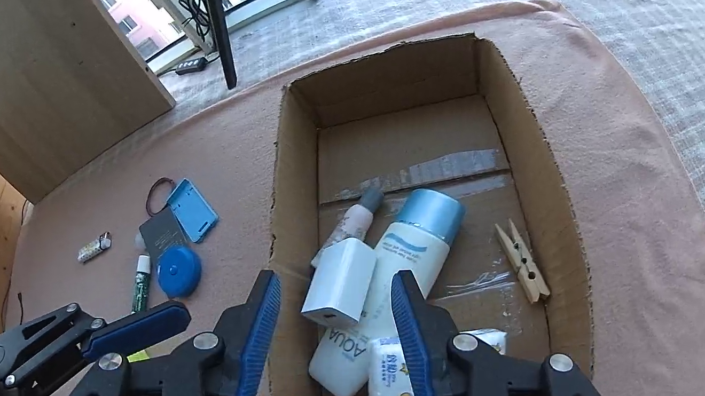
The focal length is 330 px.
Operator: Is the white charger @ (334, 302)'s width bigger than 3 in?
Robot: no
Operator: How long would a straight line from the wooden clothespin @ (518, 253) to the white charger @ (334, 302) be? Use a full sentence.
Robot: The wooden clothespin @ (518, 253) and the white charger @ (334, 302) are 4.7 in apart.
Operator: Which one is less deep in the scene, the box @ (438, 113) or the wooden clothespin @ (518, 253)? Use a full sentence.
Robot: Between the box @ (438, 113) and the wooden clothespin @ (518, 253), the lens is nearest to the wooden clothespin.
